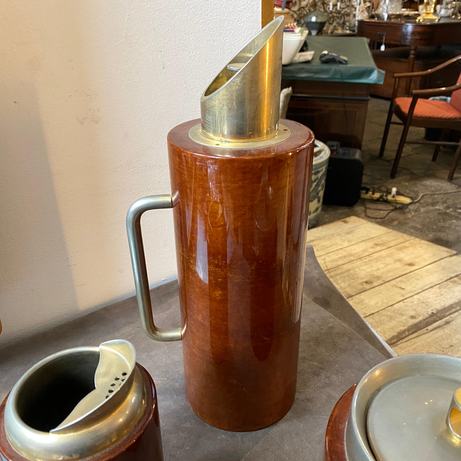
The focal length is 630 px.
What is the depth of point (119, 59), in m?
1.509
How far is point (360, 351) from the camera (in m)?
1.537
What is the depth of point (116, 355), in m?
1.280
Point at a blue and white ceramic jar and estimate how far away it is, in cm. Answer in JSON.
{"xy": [317, 181], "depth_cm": 264.5}
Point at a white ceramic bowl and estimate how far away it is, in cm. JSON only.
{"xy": [292, 45], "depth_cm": 281.5}
